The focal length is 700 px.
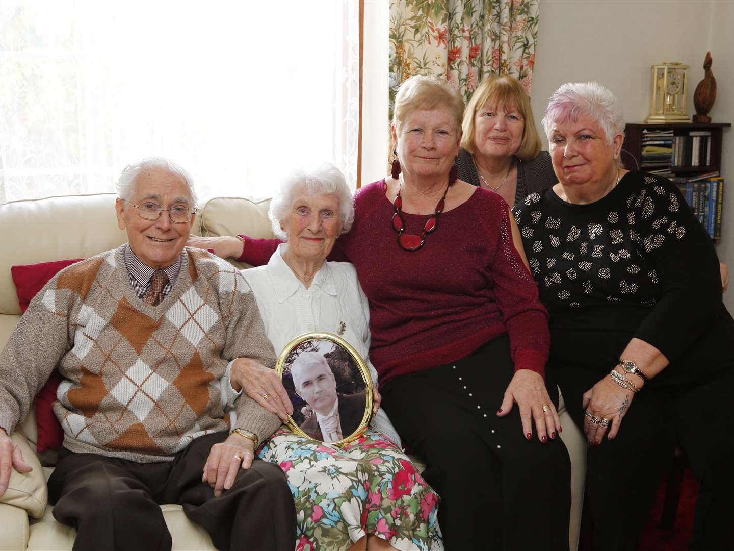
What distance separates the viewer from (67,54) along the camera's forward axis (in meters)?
2.78

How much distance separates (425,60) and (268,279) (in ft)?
5.11

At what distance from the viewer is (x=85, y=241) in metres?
2.09

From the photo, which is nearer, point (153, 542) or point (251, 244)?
point (153, 542)

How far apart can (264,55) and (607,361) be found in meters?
2.00

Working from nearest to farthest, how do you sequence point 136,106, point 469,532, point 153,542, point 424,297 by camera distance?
point 153,542
point 469,532
point 424,297
point 136,106

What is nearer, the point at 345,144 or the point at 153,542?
the point at 153,542

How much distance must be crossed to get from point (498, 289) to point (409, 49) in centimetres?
145

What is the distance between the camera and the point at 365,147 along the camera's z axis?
11.2 ft

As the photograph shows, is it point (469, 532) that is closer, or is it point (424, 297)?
point (469, 532)

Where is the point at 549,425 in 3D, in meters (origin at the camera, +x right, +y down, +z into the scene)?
(0.48, 0.40, 1.86)

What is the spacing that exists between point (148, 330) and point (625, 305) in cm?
137

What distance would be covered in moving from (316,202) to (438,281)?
1.38 feet

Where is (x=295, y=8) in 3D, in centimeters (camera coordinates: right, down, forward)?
(-32, -120, 314)

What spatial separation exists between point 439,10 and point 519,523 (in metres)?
2.23

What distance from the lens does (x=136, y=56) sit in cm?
289

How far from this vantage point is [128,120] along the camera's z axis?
2.94 m

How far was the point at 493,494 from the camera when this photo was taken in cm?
178

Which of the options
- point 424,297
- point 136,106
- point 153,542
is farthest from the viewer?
point 136,106

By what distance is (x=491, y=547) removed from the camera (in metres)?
1.75

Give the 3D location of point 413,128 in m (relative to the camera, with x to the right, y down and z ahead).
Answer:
(0.14, -0.44, 2.09)

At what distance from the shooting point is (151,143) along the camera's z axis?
2.99 m

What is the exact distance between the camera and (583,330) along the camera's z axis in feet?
6.98
